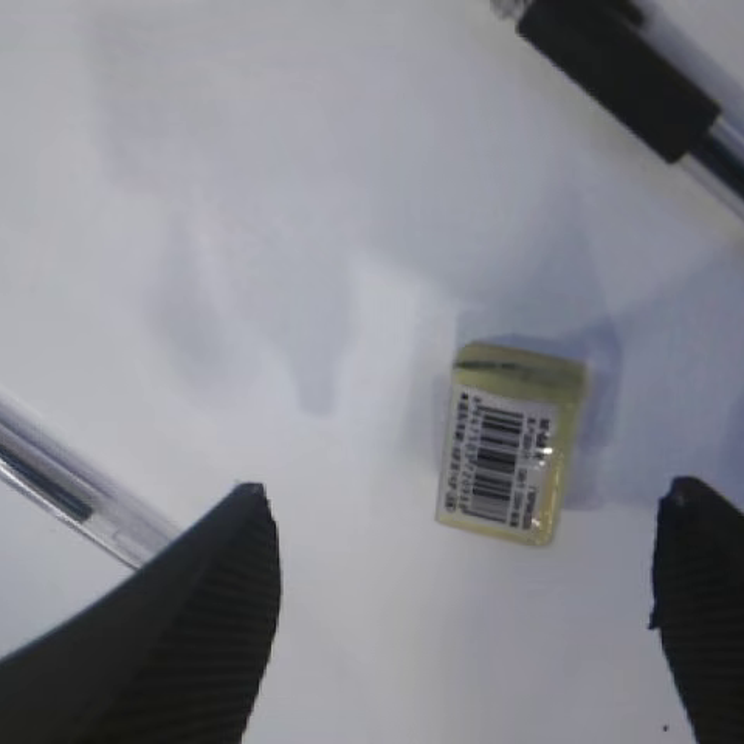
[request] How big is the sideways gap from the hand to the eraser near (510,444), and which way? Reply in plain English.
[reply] The sideways correction needed to align the end effector with the eraser near (510,444) is 9 millimetres right.
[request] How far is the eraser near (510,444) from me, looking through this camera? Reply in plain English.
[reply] The range from the camera to the eraser near (510,444) is 129 millimetres.
